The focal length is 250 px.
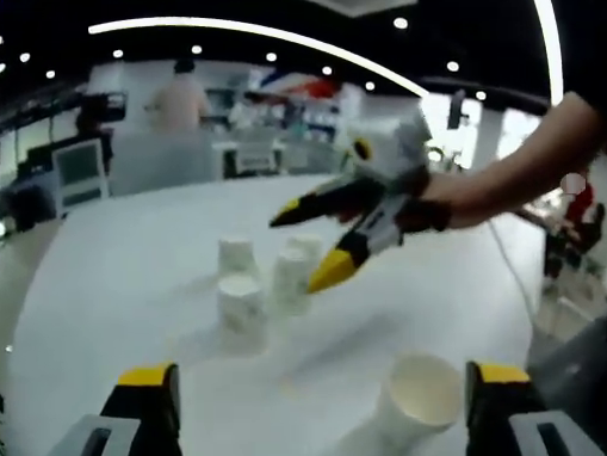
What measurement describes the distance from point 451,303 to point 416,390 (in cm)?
32.2

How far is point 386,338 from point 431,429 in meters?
0.206

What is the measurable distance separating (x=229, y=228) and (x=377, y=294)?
38.8 centimetres

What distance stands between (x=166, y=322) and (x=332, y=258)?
0.260 meters

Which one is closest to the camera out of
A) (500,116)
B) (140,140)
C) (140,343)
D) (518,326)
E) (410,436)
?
(410,436)

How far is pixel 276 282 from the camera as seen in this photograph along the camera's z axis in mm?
352

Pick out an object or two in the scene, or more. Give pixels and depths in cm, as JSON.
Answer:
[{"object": "white table", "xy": [122, 299], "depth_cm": 32.9}, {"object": "tipped cup", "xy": [419, 395], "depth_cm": 14.2}]

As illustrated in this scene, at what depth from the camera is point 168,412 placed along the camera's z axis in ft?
0.200

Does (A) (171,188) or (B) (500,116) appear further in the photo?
(B) (500,116)

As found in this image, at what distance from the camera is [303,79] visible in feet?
17.057

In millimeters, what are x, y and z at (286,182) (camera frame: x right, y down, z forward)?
(-79, -217, 1187)

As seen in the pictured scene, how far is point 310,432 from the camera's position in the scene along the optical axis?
18.7cm

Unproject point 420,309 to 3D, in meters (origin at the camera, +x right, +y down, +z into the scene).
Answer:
(0.199, 0.136, 0.384)

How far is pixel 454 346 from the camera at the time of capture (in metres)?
0.300

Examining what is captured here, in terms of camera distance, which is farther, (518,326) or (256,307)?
(518,326)

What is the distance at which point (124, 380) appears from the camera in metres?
0.066

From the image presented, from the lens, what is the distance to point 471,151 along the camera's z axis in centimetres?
446.1

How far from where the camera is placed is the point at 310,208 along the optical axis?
0.996 feet
